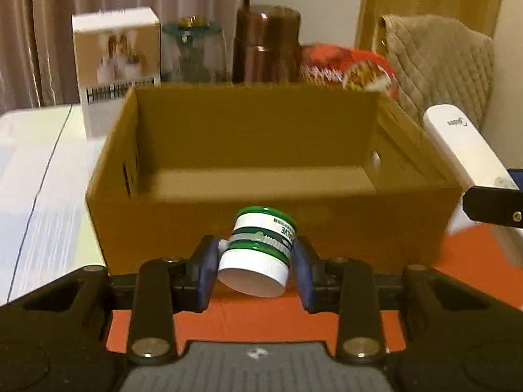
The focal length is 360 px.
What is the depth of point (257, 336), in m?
0.30
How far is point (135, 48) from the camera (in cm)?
49.7
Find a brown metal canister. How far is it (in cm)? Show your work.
Pixel: (267, 51)
Opposite edges: (234, 43), (298, 43)
Apparent span = 298 - 234 = 64 px
Real span ≈ 10.7 cm
Depth = focal length × real span / apparent span = 360 × 10.7 / 64 = 60.2 cm
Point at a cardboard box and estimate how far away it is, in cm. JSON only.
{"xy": [115, 45], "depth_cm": 47.9}
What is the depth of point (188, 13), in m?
1.36
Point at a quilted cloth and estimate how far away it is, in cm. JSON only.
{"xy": [441, 60], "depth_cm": 76.1}
